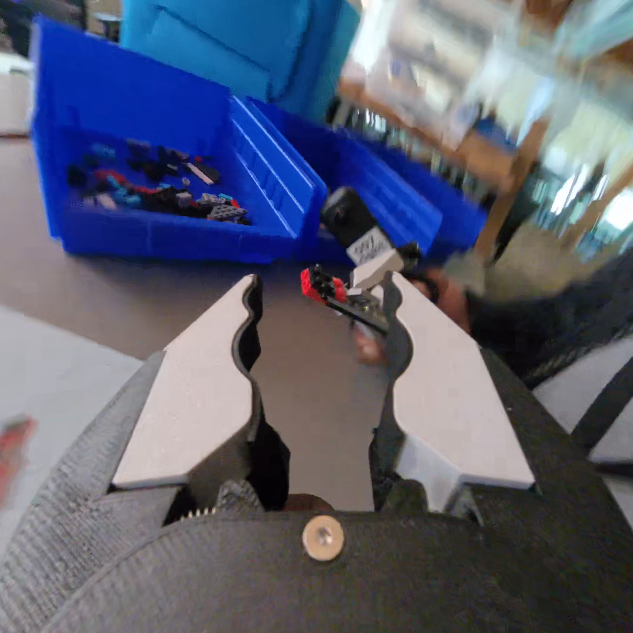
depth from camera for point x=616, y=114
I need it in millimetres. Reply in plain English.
Measured from the camera, point x=616, y=114 is 4681 mm away.

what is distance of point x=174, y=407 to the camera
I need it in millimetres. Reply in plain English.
Along the camera's viewing axis, point x=174, y=407 is 77 mm out.

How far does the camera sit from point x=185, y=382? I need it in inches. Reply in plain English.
The depth of point x=185, y=382 is 3.3 in.

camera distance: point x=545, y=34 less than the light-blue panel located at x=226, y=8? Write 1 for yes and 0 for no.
0

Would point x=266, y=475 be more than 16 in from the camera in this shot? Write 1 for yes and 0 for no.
0

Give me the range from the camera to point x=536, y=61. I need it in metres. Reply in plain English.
In camera coordinates, point x=536, y=61 has a depth of 4.806 m.

